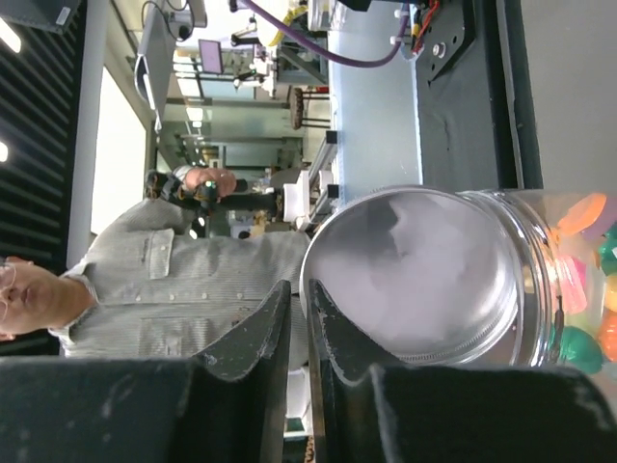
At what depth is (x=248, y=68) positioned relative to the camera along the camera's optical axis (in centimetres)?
361.1

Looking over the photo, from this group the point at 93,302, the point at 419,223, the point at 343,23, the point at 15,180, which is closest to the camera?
the point at 419,223

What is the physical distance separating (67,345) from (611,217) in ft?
3.435

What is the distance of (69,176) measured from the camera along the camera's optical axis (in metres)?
3.757

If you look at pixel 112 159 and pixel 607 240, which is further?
pixel 112 159

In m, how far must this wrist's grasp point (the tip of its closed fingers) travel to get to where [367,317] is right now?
0.040

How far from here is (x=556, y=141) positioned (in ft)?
0.742

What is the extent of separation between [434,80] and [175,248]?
81.3cm

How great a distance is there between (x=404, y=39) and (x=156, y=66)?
1.629 ft

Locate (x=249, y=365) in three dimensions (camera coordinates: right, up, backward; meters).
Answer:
(-0.011, -0.024, -0.069)

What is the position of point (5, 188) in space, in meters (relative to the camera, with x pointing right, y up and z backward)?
(-2.347, 0.357, -2.890)

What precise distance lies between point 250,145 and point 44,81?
7.627 feet

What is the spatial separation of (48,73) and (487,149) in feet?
13.827

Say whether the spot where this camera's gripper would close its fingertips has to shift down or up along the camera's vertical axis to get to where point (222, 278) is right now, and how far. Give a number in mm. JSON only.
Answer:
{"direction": "down", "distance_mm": 92}

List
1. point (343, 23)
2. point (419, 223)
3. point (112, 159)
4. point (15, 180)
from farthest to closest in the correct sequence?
point (112, 159) → point (15, 180) → point (343, 23) → point (419, 223)

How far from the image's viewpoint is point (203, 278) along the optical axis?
971 millimetres

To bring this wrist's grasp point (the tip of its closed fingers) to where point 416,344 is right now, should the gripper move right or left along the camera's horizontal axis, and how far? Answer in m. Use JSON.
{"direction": "right", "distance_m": 0.053}

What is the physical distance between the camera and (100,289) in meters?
0.940

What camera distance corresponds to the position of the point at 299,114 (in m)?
3.092

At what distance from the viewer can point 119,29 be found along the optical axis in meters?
4.506

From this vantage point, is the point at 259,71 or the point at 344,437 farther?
the point at 259,71

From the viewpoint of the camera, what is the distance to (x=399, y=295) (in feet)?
0.561

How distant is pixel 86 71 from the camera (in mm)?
3949

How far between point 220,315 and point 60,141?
141.16 inches

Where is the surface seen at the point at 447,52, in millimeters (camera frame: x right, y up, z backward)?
(125, 163, -336)

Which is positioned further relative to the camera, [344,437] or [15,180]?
[15,180]

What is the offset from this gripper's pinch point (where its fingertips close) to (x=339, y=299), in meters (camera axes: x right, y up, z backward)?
(0.017, -0.008, -0.016)
